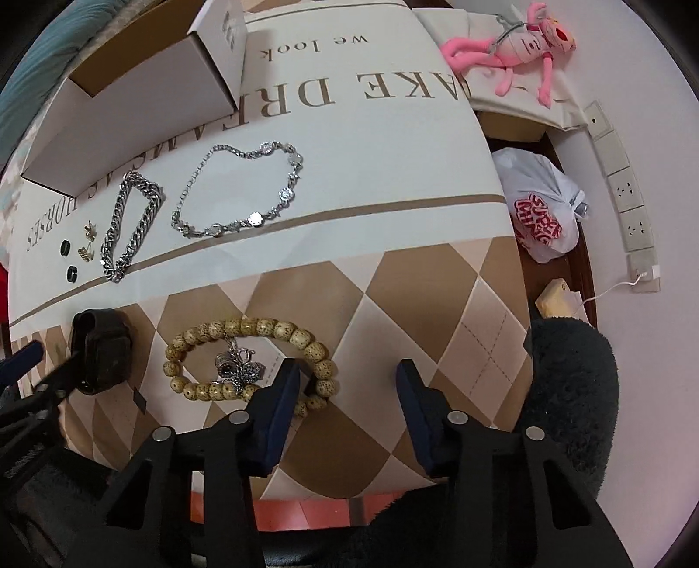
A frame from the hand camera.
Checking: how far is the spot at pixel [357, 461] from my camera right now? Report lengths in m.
0.124 m
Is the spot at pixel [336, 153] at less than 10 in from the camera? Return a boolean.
true
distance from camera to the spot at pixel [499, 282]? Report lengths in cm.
12.8 cm
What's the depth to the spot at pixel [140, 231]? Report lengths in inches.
5.1 in
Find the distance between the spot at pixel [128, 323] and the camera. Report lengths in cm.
12.7 cm
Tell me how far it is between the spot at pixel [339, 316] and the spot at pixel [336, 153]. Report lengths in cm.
8.6 cm
